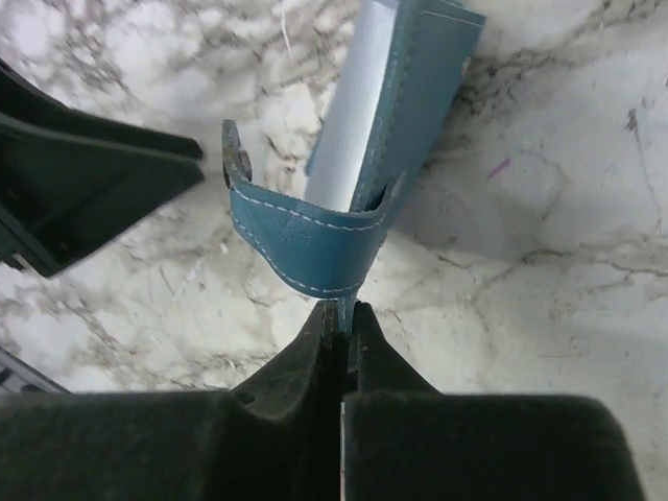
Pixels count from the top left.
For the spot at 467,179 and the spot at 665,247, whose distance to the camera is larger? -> spot at 467,179
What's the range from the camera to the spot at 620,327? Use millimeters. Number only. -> 160
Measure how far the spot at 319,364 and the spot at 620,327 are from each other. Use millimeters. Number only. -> 129
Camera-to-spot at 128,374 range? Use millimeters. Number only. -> 394
